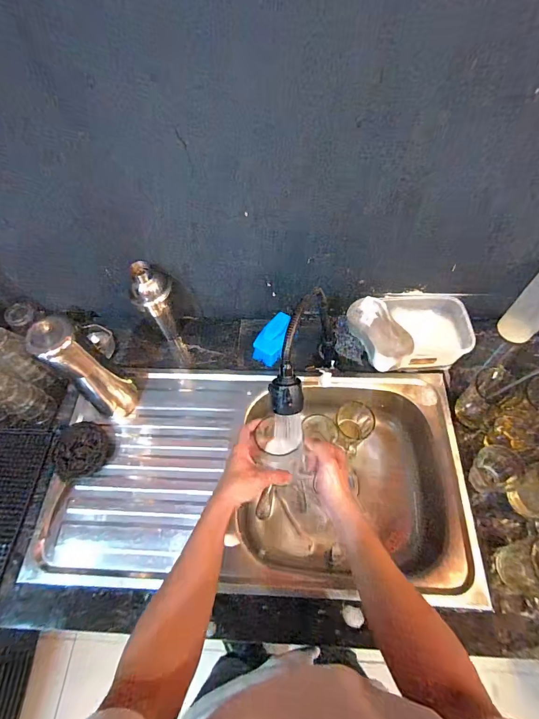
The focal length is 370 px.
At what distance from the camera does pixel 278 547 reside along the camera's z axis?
27.92 inches

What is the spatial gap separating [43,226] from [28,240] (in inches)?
1.64

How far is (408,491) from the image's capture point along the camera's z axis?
73.1cm

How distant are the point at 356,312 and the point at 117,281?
51.4cm

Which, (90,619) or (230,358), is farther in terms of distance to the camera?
(230,358)

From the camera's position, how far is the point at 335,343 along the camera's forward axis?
760 mm

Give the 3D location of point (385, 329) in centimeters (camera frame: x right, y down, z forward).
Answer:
(21.5, -5.5, 67.6)

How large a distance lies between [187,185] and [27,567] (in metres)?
0.716

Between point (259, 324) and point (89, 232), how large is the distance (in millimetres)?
394

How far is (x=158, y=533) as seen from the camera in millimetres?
617

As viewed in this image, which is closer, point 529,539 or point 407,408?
point 529,539

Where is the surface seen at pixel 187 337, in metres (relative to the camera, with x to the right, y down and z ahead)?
(-0.188, -0.050, 0.832)

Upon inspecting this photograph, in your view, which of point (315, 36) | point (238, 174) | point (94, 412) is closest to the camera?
point (315, 36)

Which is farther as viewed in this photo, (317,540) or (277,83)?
(317,540)

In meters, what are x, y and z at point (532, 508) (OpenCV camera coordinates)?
(0.420, 0.238, 0.584)

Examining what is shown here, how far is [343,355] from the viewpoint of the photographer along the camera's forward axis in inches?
29.78

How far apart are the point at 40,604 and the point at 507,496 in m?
0.783

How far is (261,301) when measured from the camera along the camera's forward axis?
0.797 meters

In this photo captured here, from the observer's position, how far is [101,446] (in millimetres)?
687

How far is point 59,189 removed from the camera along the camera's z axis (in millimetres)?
687

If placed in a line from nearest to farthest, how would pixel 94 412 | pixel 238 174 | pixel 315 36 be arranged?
pixel 315 36 < pixel 238 174 < pixel 94 412

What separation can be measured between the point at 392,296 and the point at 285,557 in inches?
22.18

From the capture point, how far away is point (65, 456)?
683 mm
